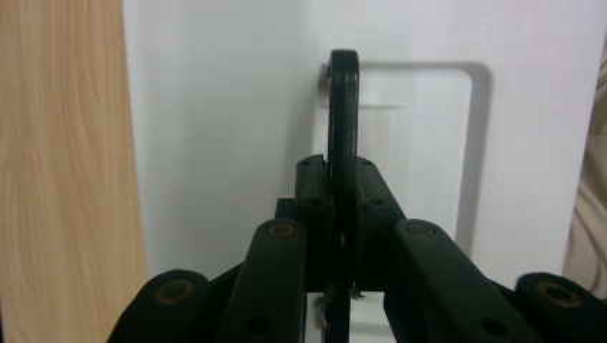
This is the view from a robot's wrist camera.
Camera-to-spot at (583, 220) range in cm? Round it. around 31cm
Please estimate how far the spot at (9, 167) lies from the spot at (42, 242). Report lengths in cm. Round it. around 9cm
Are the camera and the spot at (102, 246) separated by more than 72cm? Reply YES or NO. NO
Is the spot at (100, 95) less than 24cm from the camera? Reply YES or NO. NO
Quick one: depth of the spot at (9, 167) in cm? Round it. around 35cm
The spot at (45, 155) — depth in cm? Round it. around 34cm
